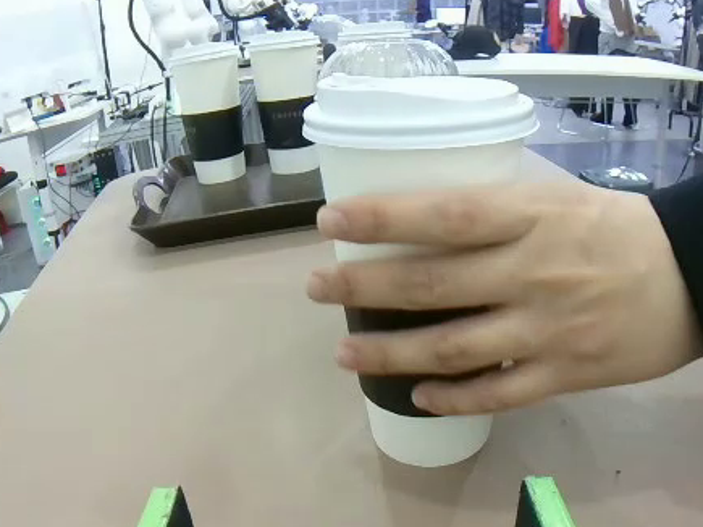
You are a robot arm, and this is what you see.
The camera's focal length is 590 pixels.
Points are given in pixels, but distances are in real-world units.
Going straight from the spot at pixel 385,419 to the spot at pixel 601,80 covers 1.959 meters.
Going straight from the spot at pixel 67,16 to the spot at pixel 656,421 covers 2.530 meters.
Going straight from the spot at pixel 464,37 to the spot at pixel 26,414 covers 2.045 meters.
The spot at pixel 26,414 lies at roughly 0.326 meters from the camera.
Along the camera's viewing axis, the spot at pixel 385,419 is 0.260 meters out.
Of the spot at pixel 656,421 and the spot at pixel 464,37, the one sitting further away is the spot at pixel 464,37.
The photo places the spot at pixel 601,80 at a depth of 1.866 meters.
